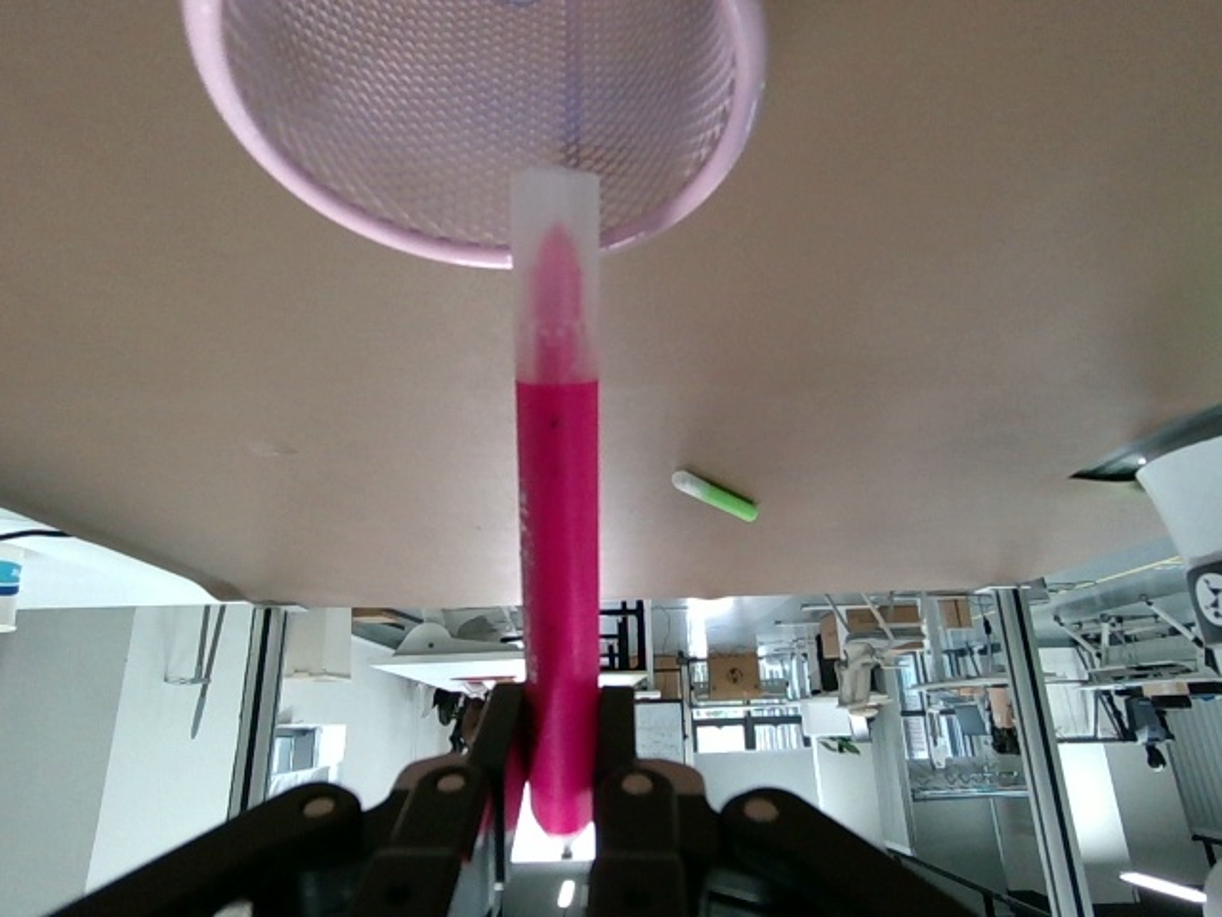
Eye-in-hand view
The location of the green pen seen at (707, 491): how do I move the magenta-pink pen seen at (554, 209) there, using the camera's left/right, up/down and forward/back? -> Right 8.5 cm, then down 6.4 cm, then forward 49.7 cm.
Looking at the gripper camera image, is the magenta-pink pen seen at (554, 209) narrower than 3 cm? (Y/N) -> Y.
